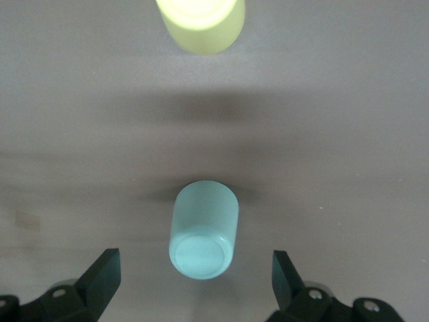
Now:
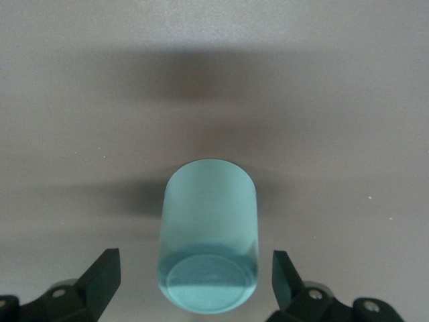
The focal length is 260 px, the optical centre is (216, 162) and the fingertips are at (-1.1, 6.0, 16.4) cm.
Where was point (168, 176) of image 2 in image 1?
[177, 192]
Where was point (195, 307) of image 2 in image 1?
[193, 273]
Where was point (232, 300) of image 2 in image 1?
[216, 268]
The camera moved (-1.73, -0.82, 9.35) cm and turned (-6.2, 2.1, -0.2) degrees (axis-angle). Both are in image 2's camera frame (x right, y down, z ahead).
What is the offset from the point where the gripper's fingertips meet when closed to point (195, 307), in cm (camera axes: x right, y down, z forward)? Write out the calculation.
Match in image 1: (193, 273)
Lens distortion: small
With the camera's turn undone = (193, 273) rotated by (6.2, -2.1, 0.2) degrees = (184, 241)
Disparity in y = 241 − 307 = -66 px
Pixels from centre = 241 − 162 = 79 px
Depth = (focal length × move down − pixels from centre × move ahead) / disparity = (260 × (-0.82) − 79 × 9.35) / (-66) = (-213.2 − 738.65) / (-66) = -951.85 / (-66) = 14.4 cm
Right of the camera = (x − centre x) × depth / focal length = (195 − 216) × 14.4 / 260 = -1.2 cm
Down from the camera = (y − centre y) × depth / focal length = (307 − 162) × 14.4 / 260 = 8.0 cm
From the fingertips = (right, down, depth) − fingertips = (-1.2, 8.0, 14.4) − (-1.1, 6.0, 16.4) = (-0.1, 2.0, -2.0) cm
Between the fingers? no
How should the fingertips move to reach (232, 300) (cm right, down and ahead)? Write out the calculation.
Match in image 1: (216, 268)
Lens distortion: small
With the camera's turn undone = (216, 268) rotated by (6.2, -2.1, 0.2) degrees = (206, 236)
Disparity in y = 236 − 300 = -64 px
Pixels from centre = 236 − 162 = 74 px
Depth = (focal length × move down − pixels from centre × move ahead) / disparity = (260 × (-0.82) − 74 × 9.35) / (-64) = (-213.2 − 691.9) / (-64) = -905.1 / (-64) = 14.1 cm
Right of the camera = (x − centre x) × depth / focal length = (232 − 216) × 14.1 / 260 = 0.9 cm
Down from the camera = (y − centre y) × depth / focal length = (300 − 162) × 14.1 / 260 = 7.5 cm
From the fingertips = (right, down, depth) − fingertips = (0.9, 7.5, 14.1) − (-1.1, 6.0, 16.4) = (2.0, 1.5, -2.3) cm
Between the fingers? maybe
